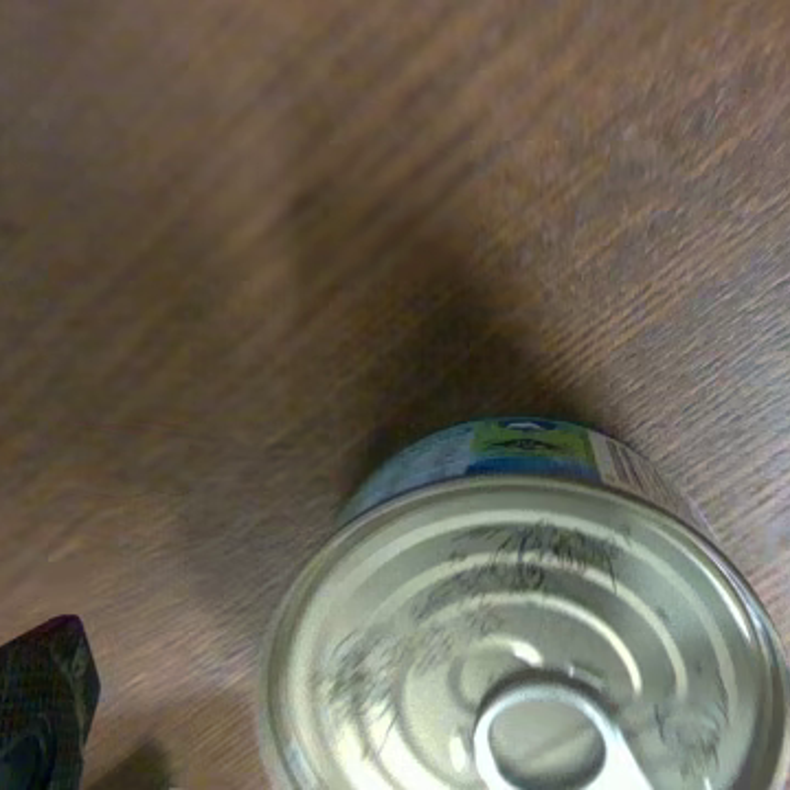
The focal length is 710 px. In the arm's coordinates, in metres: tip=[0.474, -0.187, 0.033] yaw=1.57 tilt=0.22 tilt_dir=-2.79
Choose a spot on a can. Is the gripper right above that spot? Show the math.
Can: at (525, 644)
Where the gripper would land: (464, 635)
Error right in the image ≈ 0.008 m
Error up in the image ≈ -0.001 m
Image right, in the arm's axes = (cos(yaw), sin(yaw)) = (cos(1.57), sin(1.57)) = (0.001, 1.000)
Image up, in the arm's axes = (-sin(yaw), cos(yaw)) = (-1.000, 0.001)
Move = error right × image right + error up × image up = 0.008 × (0.001, 1.000) + (-0.001) × (-1.000, 0.001) = (0.001, 0.008) m
New position = tip + move = (0.474, -0.187) + (0.001, 0.008) = (0.475, -0.179) m
Length of the move = √(0.001² + 0.008²) = 0.008 m
Lined up (within 0.02 m)? 0.008 < 0.02, so yes
